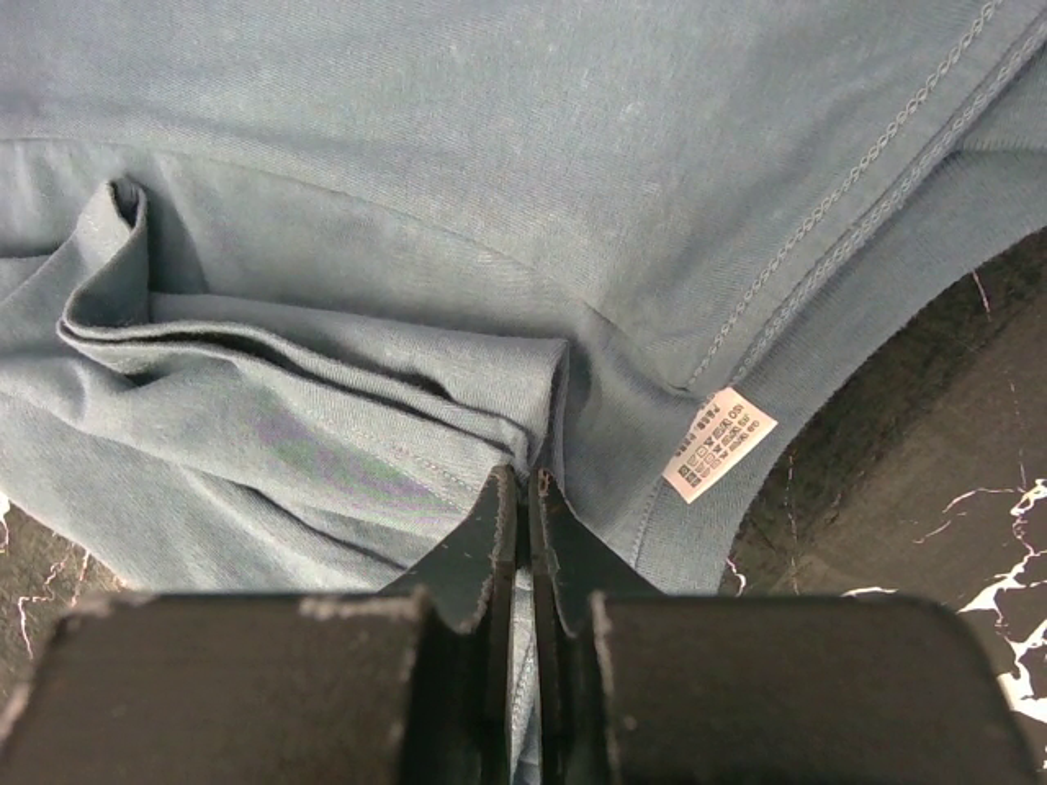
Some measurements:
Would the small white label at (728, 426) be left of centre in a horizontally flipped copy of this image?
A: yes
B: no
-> A
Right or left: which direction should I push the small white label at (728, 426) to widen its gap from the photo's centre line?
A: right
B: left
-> A
